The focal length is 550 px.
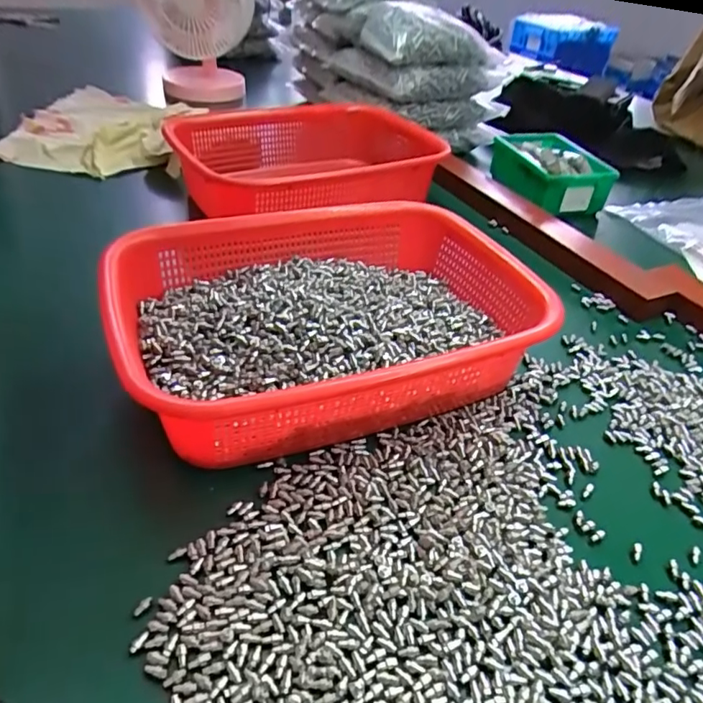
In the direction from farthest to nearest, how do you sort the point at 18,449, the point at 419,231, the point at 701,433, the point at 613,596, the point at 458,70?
the point at 458,70
the point at 419,231
the point at 701,433
the point at 18,449
the point at 613,596

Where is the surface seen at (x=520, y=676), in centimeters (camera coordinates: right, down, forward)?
(7.7, 14.8, 24.9)

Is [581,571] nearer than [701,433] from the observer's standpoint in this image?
Yes

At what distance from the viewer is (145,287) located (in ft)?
1.321

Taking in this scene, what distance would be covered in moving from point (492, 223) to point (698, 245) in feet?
0.719

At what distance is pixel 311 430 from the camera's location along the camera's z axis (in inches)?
12.89

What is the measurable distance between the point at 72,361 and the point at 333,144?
1.620 feet

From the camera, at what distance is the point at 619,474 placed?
0.353 metres

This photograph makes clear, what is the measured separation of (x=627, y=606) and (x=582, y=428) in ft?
0.431

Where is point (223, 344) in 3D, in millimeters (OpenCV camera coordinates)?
(-85, -5, 362)

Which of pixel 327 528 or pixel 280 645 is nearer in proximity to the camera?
pixel 280 645

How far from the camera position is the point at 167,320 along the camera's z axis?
1.258 ft

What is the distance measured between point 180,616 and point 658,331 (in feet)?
1.443

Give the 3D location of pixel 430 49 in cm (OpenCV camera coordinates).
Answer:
(10.0, -38.4, 69.5)

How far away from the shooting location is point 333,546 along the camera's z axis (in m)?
0.292

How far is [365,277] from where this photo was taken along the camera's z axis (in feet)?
1.478

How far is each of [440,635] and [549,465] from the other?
13.8cm

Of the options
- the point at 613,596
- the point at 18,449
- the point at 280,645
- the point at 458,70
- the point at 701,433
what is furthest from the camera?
the point at 458,70

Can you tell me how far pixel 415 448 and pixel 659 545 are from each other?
0.483 feet

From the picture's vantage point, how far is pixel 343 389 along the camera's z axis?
28.9 centimetres

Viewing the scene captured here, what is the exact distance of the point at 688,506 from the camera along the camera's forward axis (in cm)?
33.3

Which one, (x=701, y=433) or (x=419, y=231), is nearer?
(x=701, y=433)

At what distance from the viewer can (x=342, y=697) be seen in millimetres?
237
